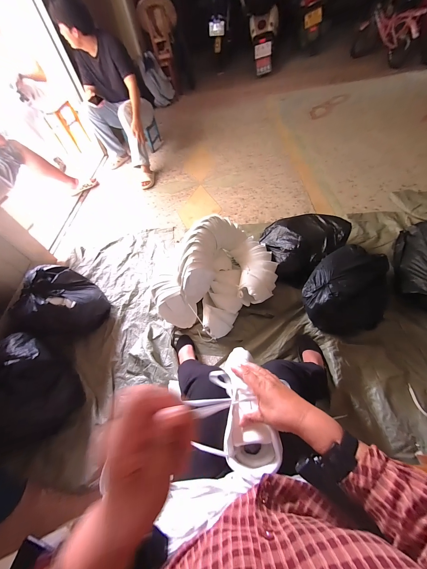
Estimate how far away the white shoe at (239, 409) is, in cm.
47.0
